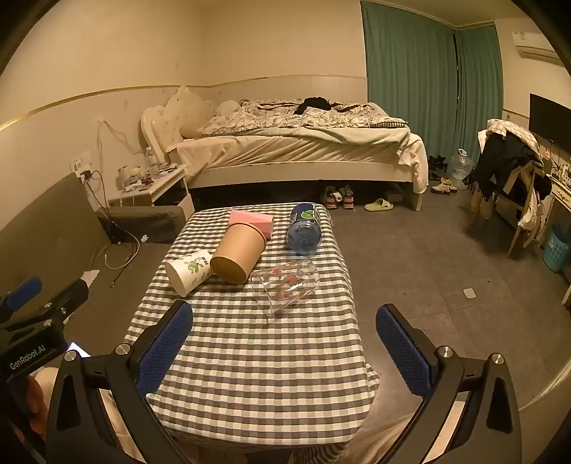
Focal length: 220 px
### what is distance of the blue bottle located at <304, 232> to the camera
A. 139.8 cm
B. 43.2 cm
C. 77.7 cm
B.

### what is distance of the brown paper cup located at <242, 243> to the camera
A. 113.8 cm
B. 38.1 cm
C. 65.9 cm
B.

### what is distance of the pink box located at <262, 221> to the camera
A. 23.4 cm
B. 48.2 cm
B.

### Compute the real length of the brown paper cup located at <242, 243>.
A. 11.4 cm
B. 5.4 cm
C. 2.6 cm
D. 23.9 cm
A.

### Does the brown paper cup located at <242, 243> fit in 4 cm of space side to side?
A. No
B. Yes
A.

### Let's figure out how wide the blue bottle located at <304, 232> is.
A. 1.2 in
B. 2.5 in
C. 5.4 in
B.

